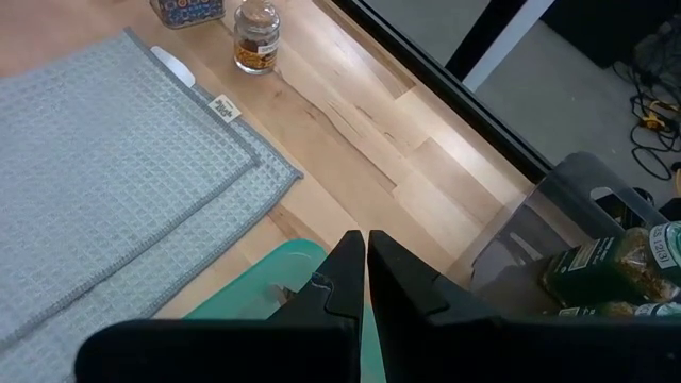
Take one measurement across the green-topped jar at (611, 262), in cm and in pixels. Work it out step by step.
Real size ≈ 4.7 cm
Edges: (610, 237), (613, 300)
Apparent size = sqrt((613 - 610)^2 + (300 - 237)^2) = 63 px
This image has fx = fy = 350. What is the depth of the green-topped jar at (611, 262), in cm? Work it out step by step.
Depth = focal length * real size / apparent size = 350 * 4.7 / 63 = 26.1 cm
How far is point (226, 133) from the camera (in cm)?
29.8
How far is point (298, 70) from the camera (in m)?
0.357
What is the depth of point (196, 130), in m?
0.293
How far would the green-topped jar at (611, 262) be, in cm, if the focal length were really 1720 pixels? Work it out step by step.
Depth = focal length * real size / apparent size = 1720 * 4.7 / 63 = 128.3 cm
